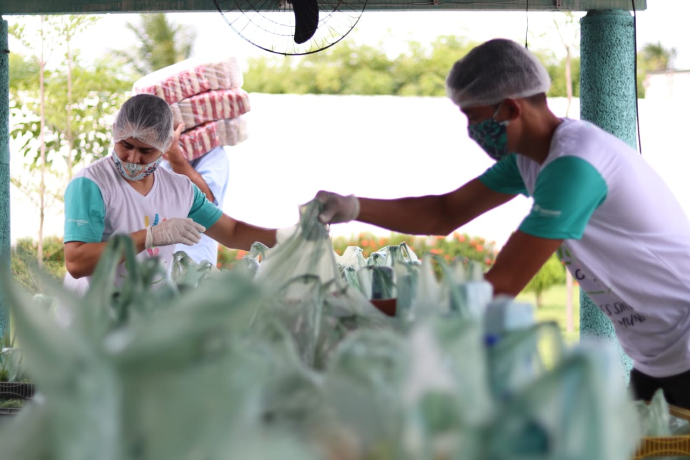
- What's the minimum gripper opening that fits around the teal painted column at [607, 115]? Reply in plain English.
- Side to side, the width of the teal painted column at [607, 115] is about 0.24 m.
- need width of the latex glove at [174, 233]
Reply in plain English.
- For the latex glove at [174, 233], the width is 0.09 m.
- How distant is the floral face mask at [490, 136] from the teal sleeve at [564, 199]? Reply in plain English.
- A straight line from the teal sleeve at [564, 199] to the floral face mask at [490, 136] would be 0.33 m long.
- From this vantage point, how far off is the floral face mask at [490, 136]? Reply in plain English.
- The floral face mask at [490, 136] is at a depth of 2.87 m.
